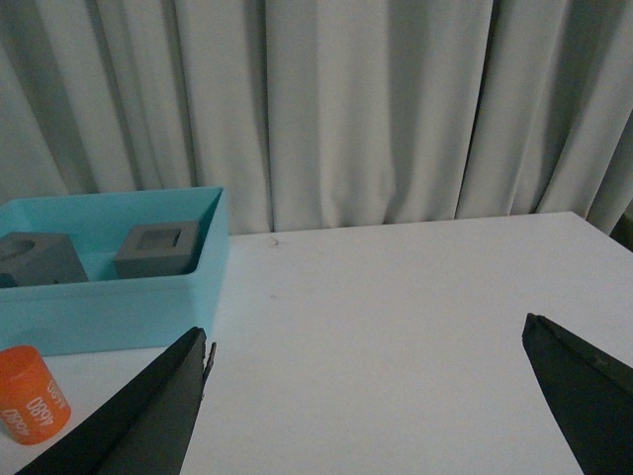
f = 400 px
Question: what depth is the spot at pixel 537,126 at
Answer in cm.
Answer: It's about 63.0 cm away.

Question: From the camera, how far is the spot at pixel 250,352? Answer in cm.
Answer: Estimated at 45.6 cm.

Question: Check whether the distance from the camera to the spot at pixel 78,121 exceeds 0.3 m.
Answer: Yes.

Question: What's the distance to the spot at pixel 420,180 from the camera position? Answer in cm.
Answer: Approximately 65.7 cm.

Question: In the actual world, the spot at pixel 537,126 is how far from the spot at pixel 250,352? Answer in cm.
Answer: roughly 56.3 cm

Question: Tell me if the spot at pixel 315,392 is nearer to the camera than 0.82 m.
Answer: Yes.

